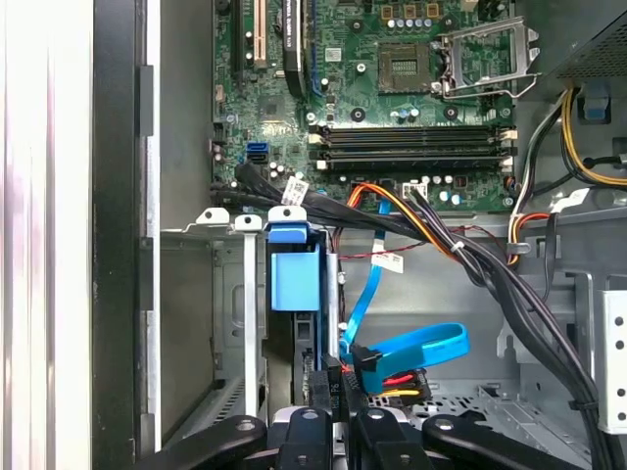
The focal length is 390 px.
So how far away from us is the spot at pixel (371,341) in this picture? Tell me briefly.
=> Roughly 33.0 cm from the viewpoint.
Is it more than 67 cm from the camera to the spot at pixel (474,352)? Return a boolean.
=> false
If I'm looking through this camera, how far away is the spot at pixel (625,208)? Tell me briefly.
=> Close to 18.9 cm.
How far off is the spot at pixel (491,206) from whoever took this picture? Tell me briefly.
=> Around 31.1 cm.
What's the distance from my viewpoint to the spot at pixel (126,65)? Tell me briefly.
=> 16.5 cm or so.
